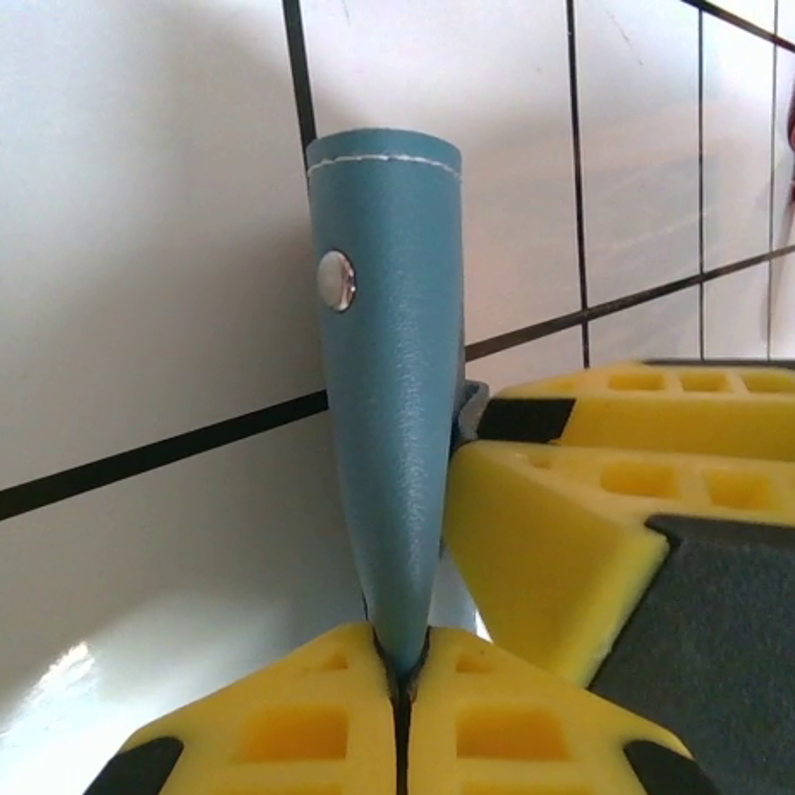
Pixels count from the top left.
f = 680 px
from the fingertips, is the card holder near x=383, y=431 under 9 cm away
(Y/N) Y
